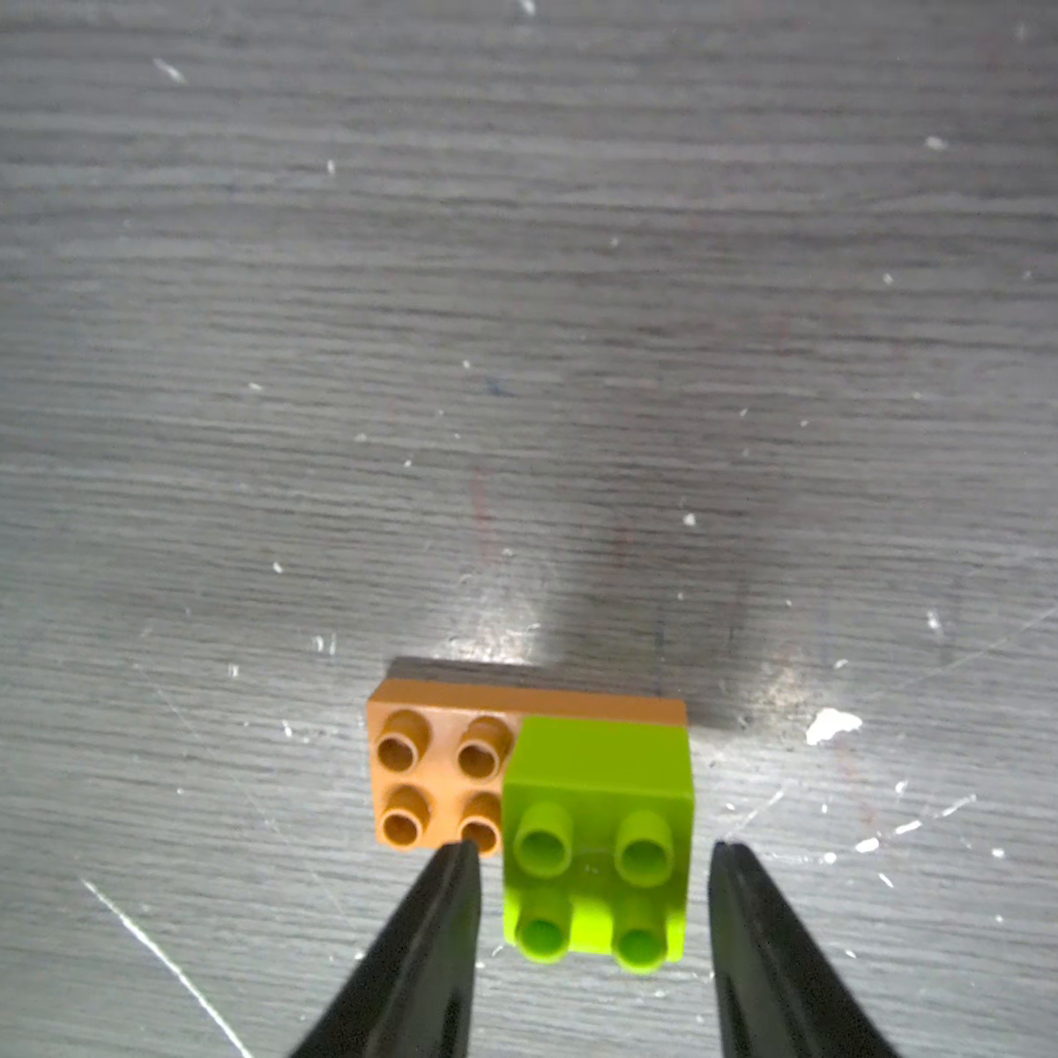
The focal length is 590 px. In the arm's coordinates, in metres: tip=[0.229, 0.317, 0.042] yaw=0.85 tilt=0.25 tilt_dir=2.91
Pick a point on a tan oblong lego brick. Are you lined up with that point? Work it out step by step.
Tan oblong lego brick: pixel (435, 778)
Going straight down, the gripper lands at: (617, 869)
Offset right in the picture ≈ -0.038 m
Offset up in the picture ≈ 0.000 m
Picture right, in the arm's axes = (cos(yaw), sin(yaw)) = (cos(0.85), sin(0.85)) = (0.660, 0.751)
Picture up, in the arm's axes = (-sin(yaw), cos(yaw)) = (-0.751, 0.660)
Move = offset right × picture right + offset up × picture up = -0.038 × (0.660, 0.751) + 0.000 × (-0.751, 0.660) = (-0.025, -0.029) m
New position = tip + move = (0.229, 0.317) + (-0.025, -0.029) = (0.204, 0.288) m
Distance to move = √((-0.025)² + (-0.029)²) = 0.038 m
Lined up (within 0.02 m)? 0.038 ≥ 0.02, so no
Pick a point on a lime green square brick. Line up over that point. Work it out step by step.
Lime green square brick: pixel (596, 844)
Going straight down, the gripper lands at: (617, 869)
Offset right in the picture ≈ -0.003 m
Offset up in the picture ≈ 0.005 m
Picture right, in the arm's axes = (cos(yaw), sin(yaw)) = (cos(0.85), sin(0.85)) = (0.660, 0.751)
Picture up, in the arm's axes = (-sin(yaw), cos(yaw)) = (-0.751, 0.660)
Move = offset right × picture right + offset up × picture up = -0.003 × (0.660, 0.751) + 0.005 × (-0.751, 0.660) = (-0.006, 0.001) m
New position = tip + move = (0.229, 0.317) + (-0.006, 0.001) = (0.223, 0.318) m
Distance to move = √((-0.006)² + 0.001²) = 0.006 m
Lined up before the move (within 0.02 m)? 0.006 < 0.02, so yes
